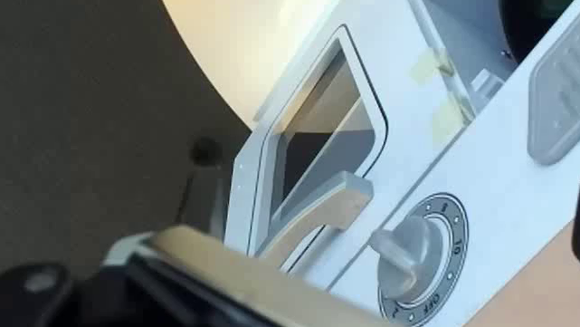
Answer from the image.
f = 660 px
The camera's distance to pixel (377, 206) comes out to 329 millimetres.
The distance between the lens and the stove knob located at (413, 262) is 262 millimetres.
The z-distance from the camera to pixel (373, 245) is 278 millimetres.
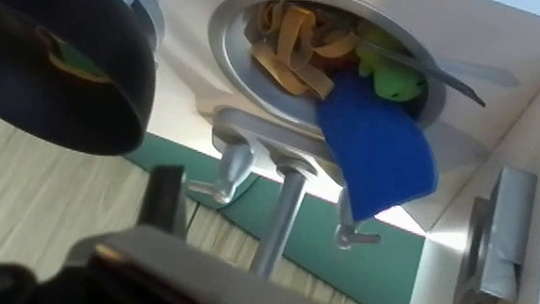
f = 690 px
The camera's distance to the silver faucet located at (280, 219) comes out to 544 millimetres.
The distance between the lens and the small round sink located at (225, 42) is 482 millimetres.
The z-distance from the camera to the green toy located at (398, 82) is 445 millimetres.
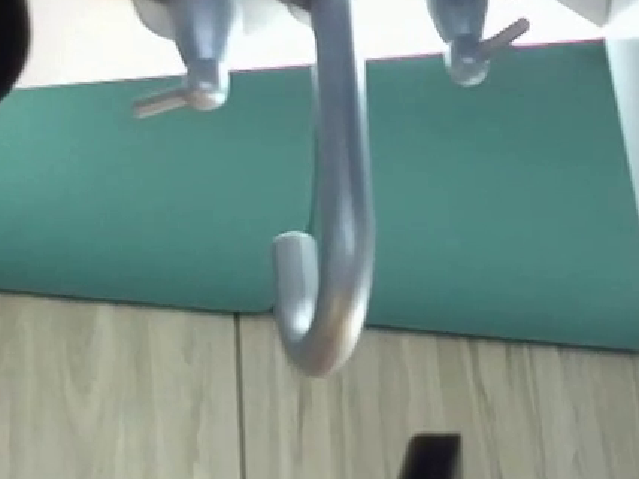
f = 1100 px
The camera's distance to the grey faucet located at (338, 155) comes out to 421 millimetres.
The distance between the lens and pixel (594, 190) is 1634 millimetres.
The z-distance from the camera to pixel (587, 197) is 1644 millimetres.
